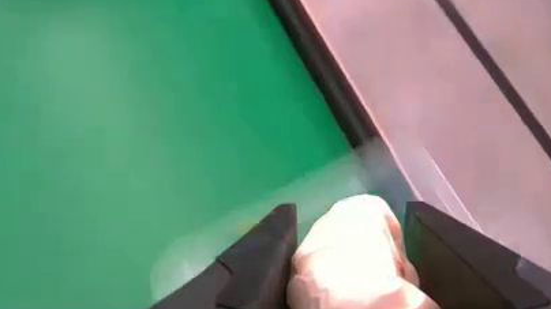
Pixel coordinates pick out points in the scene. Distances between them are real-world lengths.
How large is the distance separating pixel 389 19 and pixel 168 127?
1.753 metres

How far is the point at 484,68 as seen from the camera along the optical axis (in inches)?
76.58

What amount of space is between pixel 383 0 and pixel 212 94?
1.777 m

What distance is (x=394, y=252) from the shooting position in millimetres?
93

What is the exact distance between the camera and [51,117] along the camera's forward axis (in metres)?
0.357

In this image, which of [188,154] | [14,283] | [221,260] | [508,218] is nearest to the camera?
[221,260]

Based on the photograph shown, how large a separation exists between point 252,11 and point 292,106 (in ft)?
0.383

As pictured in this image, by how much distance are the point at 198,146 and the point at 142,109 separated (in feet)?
0.186

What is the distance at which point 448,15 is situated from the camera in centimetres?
203.1

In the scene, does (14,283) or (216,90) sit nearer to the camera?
(14,283)

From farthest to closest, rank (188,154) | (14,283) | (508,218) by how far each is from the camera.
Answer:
(508,218) → (188,154) → (14,283)

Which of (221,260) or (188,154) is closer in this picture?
(221,260)

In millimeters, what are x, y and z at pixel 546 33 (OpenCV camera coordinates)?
(1345, -603, 2103)

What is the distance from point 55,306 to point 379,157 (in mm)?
288

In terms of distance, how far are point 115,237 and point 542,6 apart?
252.0 centimetres

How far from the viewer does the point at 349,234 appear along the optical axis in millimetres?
94

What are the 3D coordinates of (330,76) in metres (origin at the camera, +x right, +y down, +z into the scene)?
(0.054, -0.076, 0.429)

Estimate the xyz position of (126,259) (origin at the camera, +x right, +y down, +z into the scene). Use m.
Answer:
(-0.109, 0.077, 0.328)

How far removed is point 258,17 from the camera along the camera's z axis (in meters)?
0.459

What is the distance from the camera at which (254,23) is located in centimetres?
45.2

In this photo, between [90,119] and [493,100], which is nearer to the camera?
[90,119]

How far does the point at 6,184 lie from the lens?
0.327 m

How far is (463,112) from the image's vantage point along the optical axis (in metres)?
1.803
